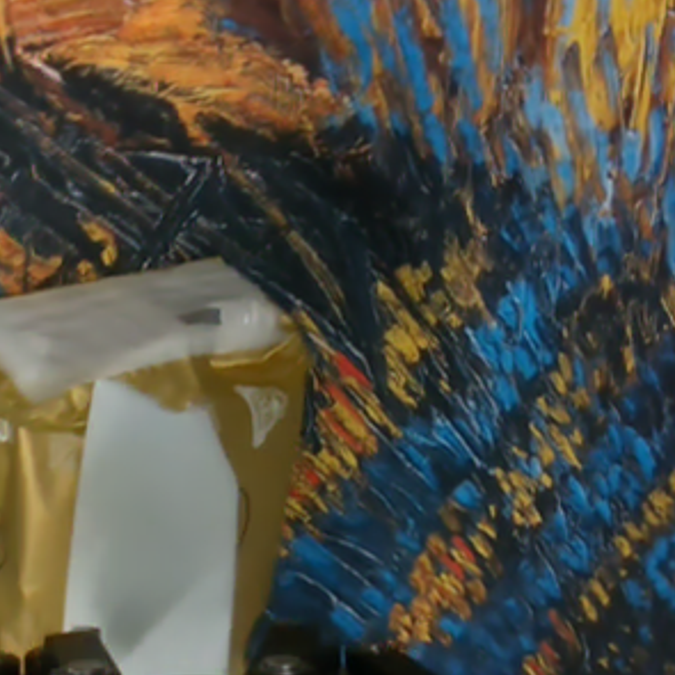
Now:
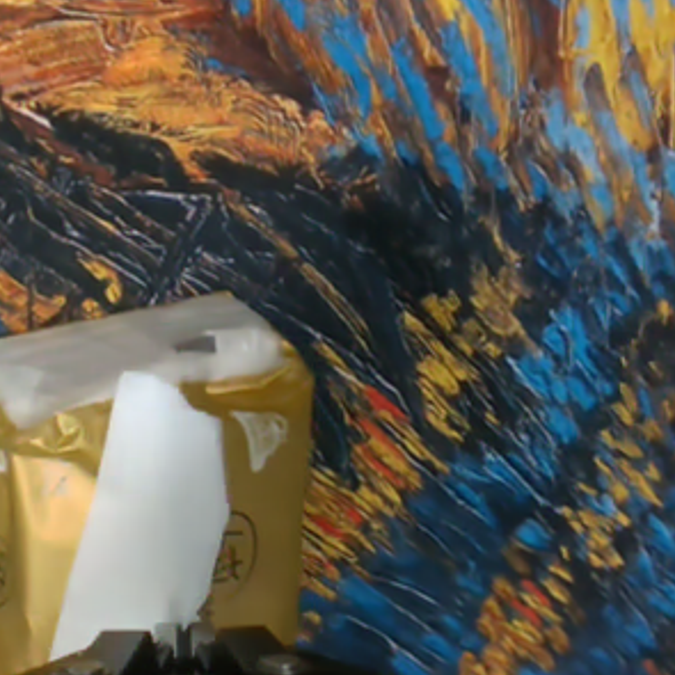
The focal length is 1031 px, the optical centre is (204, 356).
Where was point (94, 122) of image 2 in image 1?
[104, 78]
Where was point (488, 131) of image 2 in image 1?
[472, 105]
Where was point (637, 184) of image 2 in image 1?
[597, 163]
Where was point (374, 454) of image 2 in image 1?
[337, 418]
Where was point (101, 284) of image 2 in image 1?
[98, 246]
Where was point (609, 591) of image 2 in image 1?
[527, 547]
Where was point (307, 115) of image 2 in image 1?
[312, 82]
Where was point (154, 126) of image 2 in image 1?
[162, 86]
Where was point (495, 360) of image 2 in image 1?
[455, 330]
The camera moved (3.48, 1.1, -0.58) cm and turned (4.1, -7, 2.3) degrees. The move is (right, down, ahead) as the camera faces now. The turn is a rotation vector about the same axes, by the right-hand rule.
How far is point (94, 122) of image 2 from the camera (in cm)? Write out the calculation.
Match in image 1: (104, 78)
Lens distortion: small
Corrected for the turn = (104, 78) rotated by (-4.1, 7, -2.3) degrees = (222, 159)
Disparity in x = 222 − 94 = 128 px
Pixels from centre = 222 − 204 = 18 px
Depth = (focal length × move right − pixels from centre × move ahead) ÷ disparity = (1031 × 3.48 − 18 × (-0.58)) ÷ 128 = (3587.88 − (-10.44)) ÷ 128 = 3598.32 ÷ 128 = 28.1 cm
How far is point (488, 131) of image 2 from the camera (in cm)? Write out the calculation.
Match in image 1: (472, 105)
Lens distortion: small
Corrected for the turn = (472, 105) rotated by (-4.1, 7, -2.3) degrees = (597, 160)
Disparity in x = 597 − 488 = 109 px
Pixels from centre = 597 − 204 = 393 px
Depth = (focal length × move right − pixels from centre × move ahead) ÷ disparity = (1031 × 3.48 − 393 × (-0.58)) ÷ 109 = (3587.88 − (-227.94)) ÷ 109 = 3815.82 ÷ 109 = 35.0 cm
